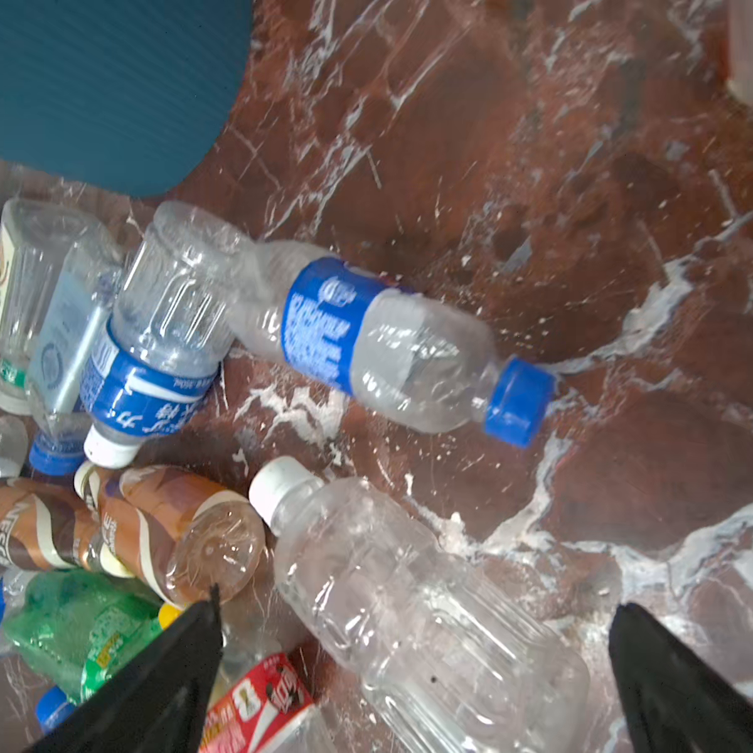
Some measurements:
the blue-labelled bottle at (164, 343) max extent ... 17 centimetres
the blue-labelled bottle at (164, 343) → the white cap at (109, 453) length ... 9 centimetres
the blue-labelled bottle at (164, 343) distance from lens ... 23 centimetres
